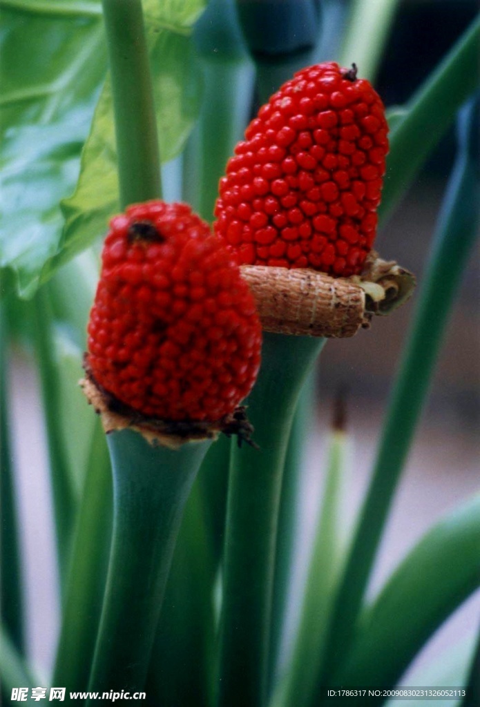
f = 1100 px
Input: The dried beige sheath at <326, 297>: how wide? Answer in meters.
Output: 0.020 meters
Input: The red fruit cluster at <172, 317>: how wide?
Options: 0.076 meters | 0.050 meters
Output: 0.050 meters
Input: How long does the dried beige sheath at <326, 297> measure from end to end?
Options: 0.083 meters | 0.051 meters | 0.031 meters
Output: 0.051 meters
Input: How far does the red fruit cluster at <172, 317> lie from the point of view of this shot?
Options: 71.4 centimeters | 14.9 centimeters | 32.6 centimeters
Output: 32.6 centimeters
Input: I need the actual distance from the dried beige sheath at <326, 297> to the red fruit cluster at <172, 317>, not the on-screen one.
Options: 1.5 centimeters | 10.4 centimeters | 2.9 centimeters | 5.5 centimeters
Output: 5.5 centimeters
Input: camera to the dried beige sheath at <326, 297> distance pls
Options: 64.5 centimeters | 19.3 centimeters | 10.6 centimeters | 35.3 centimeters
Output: 35.3 centimeters
